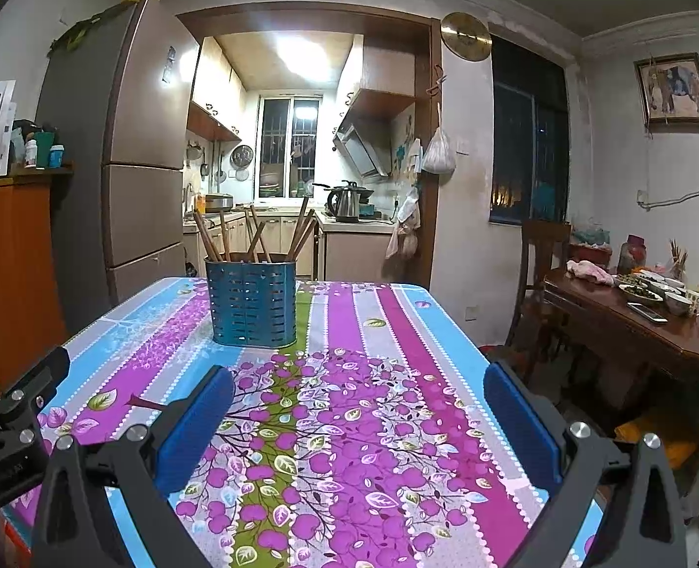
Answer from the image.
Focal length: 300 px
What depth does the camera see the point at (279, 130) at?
3.37 m.

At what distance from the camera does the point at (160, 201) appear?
1.07 m.

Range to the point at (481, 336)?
1.85 m.

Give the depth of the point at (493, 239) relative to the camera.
1.68 m.

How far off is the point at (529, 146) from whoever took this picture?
1.63 m.

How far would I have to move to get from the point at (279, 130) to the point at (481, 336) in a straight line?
3.23 m.

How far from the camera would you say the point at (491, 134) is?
1.49 m.

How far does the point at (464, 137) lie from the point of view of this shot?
1.47 m.

